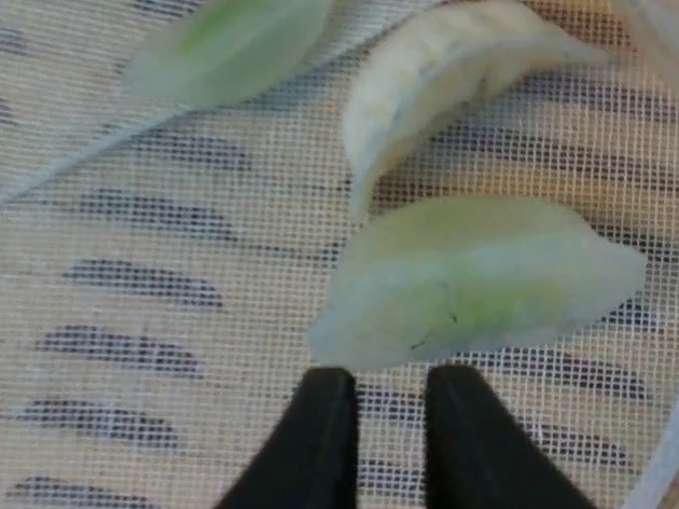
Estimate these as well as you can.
the pale green dumpling at pixel (473, 273) width estimate	0.030 metres
the pale green dumpling at pixel (473, 273) max extent	0.061 metres
